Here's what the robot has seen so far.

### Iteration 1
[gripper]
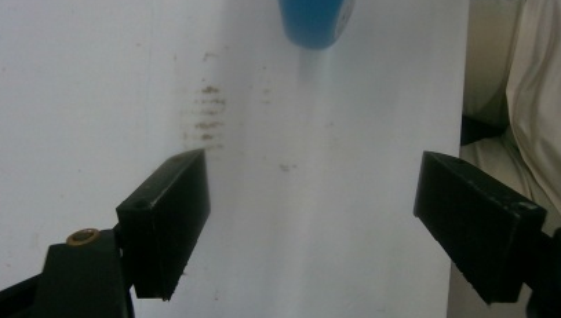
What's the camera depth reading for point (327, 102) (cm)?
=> 28.2 cm

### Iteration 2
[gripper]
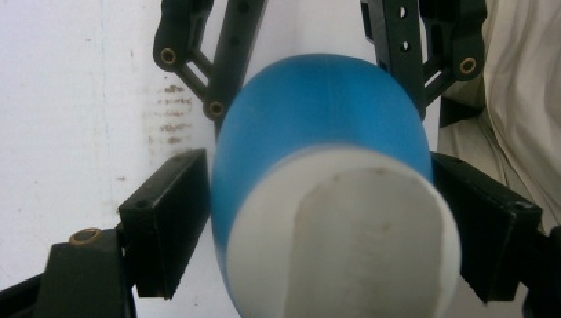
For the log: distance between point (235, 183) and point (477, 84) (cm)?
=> 45.3 cm
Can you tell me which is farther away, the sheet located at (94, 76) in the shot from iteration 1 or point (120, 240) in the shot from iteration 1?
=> the sheet located at (94, 76) in the shot from iteration 1
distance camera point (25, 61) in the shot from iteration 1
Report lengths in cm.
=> 29.9 cm
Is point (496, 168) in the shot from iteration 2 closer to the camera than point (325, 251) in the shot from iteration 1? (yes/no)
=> no
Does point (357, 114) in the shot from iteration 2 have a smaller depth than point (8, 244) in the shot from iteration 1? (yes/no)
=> yes
